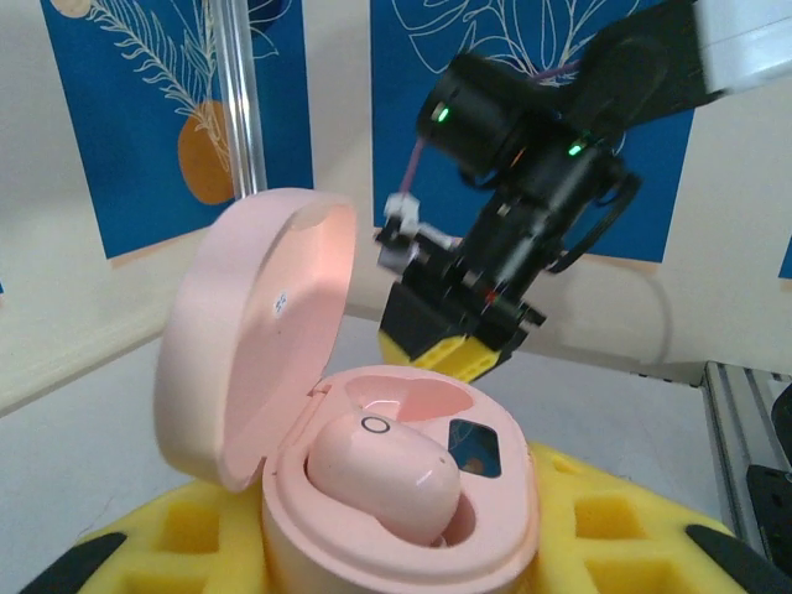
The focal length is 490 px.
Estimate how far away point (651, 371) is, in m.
0.677
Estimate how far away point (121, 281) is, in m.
0.671
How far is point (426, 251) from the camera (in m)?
0.315
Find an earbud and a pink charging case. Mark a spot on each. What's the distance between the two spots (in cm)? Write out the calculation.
Earbud: at (369, 460), depth: about 6.1 cm
Pink charging case: at (243, 396), depth: about 6.9 cm
Difference in the image plane: about 1.9 cm
Depth difference = 6.9 - 6.1 = 0.8 cm
Total distance = sqrt(difference in the image plane^2 + depth difference^2) = sqrt(1.9^2 + 0.8^2) = 2.1 cm
